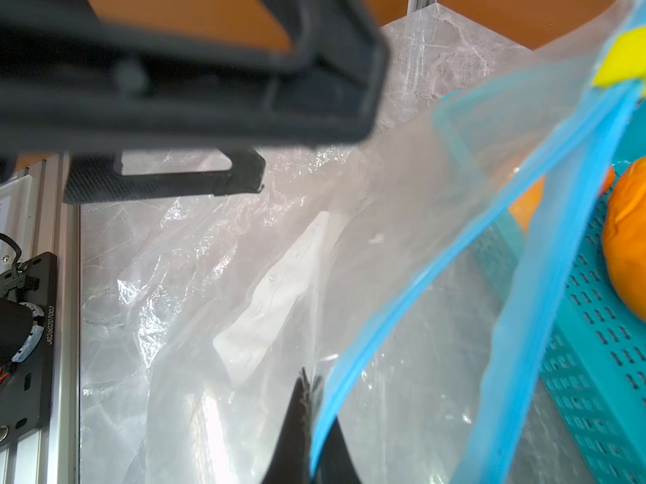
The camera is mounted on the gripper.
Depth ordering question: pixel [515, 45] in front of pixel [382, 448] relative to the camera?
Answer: No
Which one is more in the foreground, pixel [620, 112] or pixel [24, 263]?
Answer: Pixel [620, 112]
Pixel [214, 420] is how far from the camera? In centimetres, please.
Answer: 23.4cm
